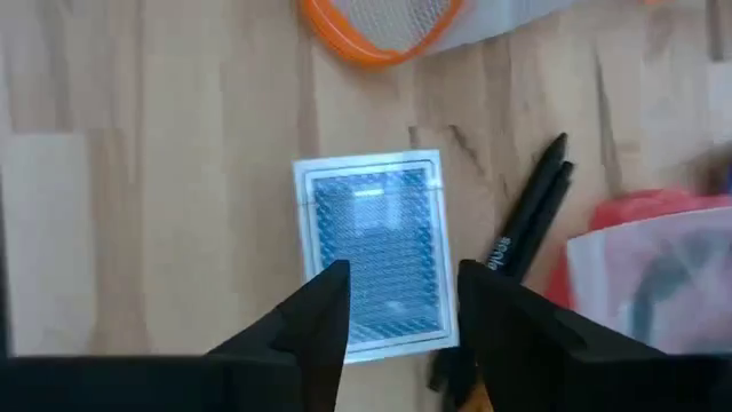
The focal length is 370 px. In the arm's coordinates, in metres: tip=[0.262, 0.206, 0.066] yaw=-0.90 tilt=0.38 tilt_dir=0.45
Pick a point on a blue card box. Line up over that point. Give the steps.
Blue card box: at (375, 247)
Where the gripper would land: (380, 250)
Error right in the picture ≈ -0.002 m
Error up in the picture ≈ 0.002 m
Picture right, in the arm's axes = (cos(yaw), sin(yaw)) = (cos(-0.90), sin(-0.90)) = (0.622, -0.783)
Picture up, in the arm's axes = (-sin(yaw), cos(yaw)) = (0.783, 0.622)
Move = error right · picture right + error up · picture up = -0.002 · (0.622, -0.783) + 0.002 · (0.783, 0.622) = (0.000, 0.003) m
Target = tip + move = (0.262, 0.206) + (0.000, 0.003) = (0.262, 0.209) m
Distance to move = √(0.000² + 0.003²) = 0.003 m
Lined up before moving (within 0.02 m)? 0.003 < 0.02, so yes
